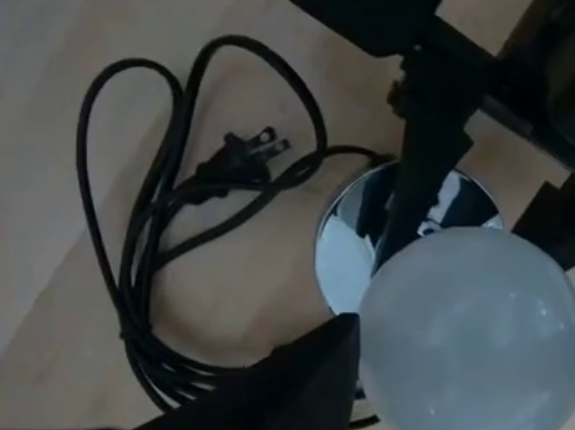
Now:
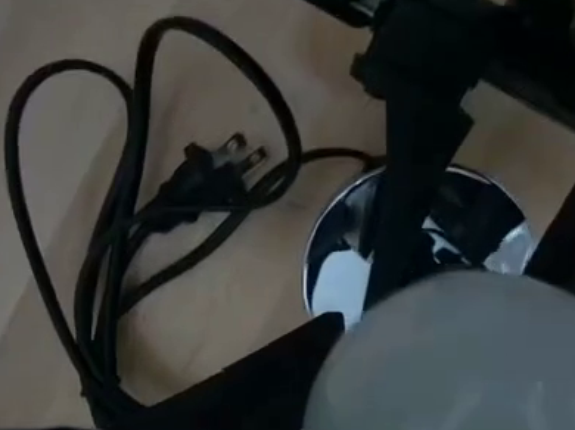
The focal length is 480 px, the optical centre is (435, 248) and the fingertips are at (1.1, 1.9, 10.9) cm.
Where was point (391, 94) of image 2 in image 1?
[412, 116]
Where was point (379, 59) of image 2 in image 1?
[411, 92]
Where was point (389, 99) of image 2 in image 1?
[410, 119]
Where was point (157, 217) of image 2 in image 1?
[192, 192]
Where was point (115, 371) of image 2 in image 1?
[148, 319]
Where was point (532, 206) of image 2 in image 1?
[505, 203]
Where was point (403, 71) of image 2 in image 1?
[424, 100]
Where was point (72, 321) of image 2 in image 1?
[117, 270]
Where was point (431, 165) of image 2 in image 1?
[438, 172]
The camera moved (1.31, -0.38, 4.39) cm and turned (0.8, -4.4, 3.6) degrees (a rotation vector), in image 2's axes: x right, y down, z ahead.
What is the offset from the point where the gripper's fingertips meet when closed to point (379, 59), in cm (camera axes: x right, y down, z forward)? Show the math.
In image 1: (411, 92)
Lens distortion: small
With the camera's turn undone = (411, 92) rotated by (-0.8, 4.4, -3.6) degrees = (438, 100)
Disparity in x = 438 - 379 = 59 px
Pixels from centre = 438 - 435 = 3 px
Depth = (focal length * move right - pixels from centre * move ahead) / disparity = (480 * 1.31 - 3 * 4.39) / 59 = (628.8 - 13.17) / 59 = 615.63 / 59 = 10.4 cm
Right of the camera = (x - centre x) * depth / focal length = (379 - 435) * 10.4 / 480 = -1.2 cm
Down from the camera = (y - centre y) * depth / focal length = (59 - 248) * 10.4 / 480 = -4.1 cm
From the fingertips = (right, down, depth) - fingertips = (-1.2, -4.1, 10.4) - (1.1, 1.9, 10.9) = (-2.3, -6.0, -0.5) cm
Between the fingers? no
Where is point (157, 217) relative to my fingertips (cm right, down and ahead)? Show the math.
In image 1: (192, 192)
Lens distortion: small
With the camera's turn undone = (192, 192) rotated by (-0.8, 4.4, -3.6) degrees = (234, 214)
Disparity in x = 234 - 157 = 77 px
Pixels from centre = 234 - 435 = -201 px
Depth = (focal length * move right - pixels from centre * move ahead) / disparity = (480 * 1.31 - (-201) * 4.39) / 77 = (628.8 - (-882.39)) / 77 = 1511.19 / 77 = 19.6 cm
Right of the camera ~ -11.5 cm
Down from the camera ~ -1.3 cm
From the fingertips = (right, down, depth) - fingertips = (-11.5, -1.3, 19.6) - (1.1, 1.9, 10.9) = (-12.6, -3.2, 8.7) cm
Between the fingers? no
